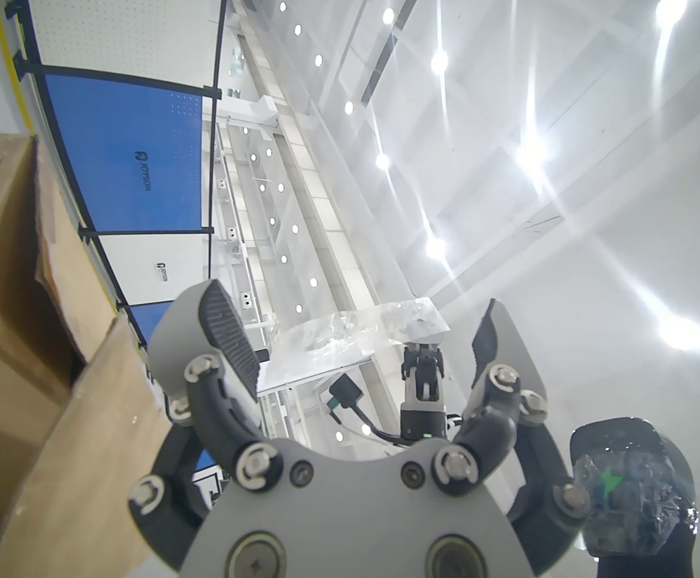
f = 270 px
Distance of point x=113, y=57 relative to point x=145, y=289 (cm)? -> around 262 cm
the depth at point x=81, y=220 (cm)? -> around 226 cm
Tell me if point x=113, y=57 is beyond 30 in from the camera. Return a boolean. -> true
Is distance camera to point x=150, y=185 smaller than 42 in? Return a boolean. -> false
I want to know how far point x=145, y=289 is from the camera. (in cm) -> around 334 cm
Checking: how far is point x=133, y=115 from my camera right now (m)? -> around 1.77 m
